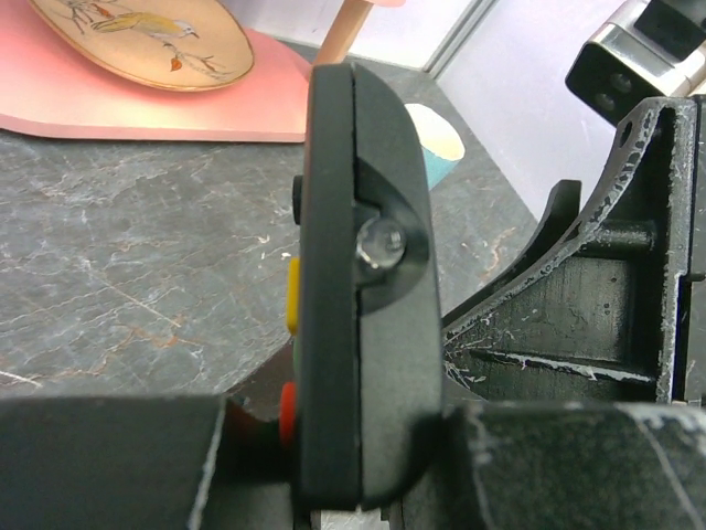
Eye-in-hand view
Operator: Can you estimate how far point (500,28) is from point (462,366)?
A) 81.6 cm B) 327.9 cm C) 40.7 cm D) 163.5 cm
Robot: A) 81.6 cm
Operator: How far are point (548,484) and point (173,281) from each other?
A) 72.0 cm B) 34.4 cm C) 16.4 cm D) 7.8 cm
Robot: B) 34.4 cm
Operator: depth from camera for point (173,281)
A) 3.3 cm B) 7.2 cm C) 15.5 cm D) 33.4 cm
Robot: D) 33.4 cm
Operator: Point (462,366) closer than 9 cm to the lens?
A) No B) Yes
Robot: A) No
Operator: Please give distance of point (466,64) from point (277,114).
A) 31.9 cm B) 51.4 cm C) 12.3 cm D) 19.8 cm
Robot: B) 51.4 cm
